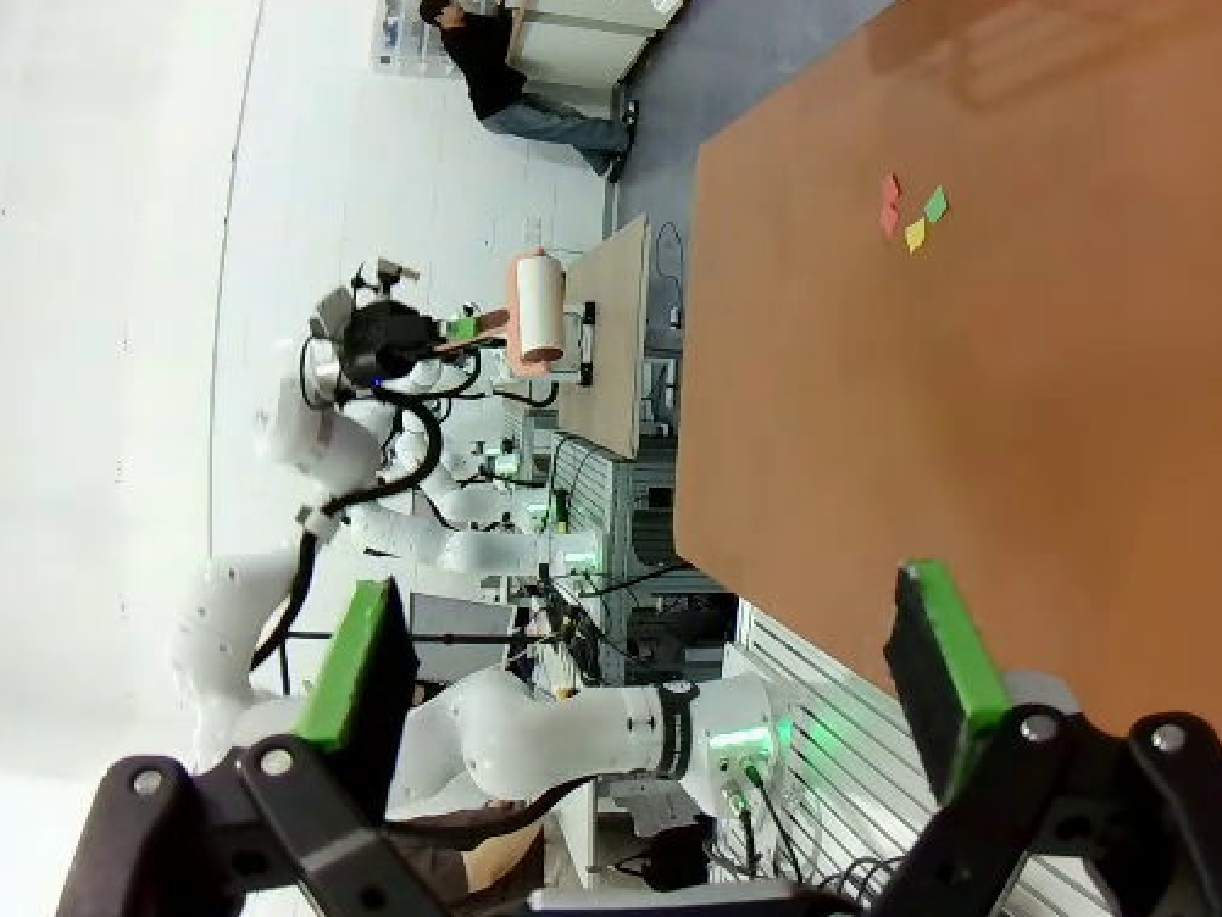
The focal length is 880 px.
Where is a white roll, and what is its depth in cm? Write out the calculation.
Position in the image: (540, 274)
Endpoints: (540, 257), (540, 362)
Apparent size = 362 - 257 = 105 px
Actual size ~ 10.7 cm
Depth = focal length * actual size / apparent size = 880 * 10.7 / 105 = 89.7 cm
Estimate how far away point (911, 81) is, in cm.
74.7
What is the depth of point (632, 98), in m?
4.644
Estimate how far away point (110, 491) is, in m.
3.402
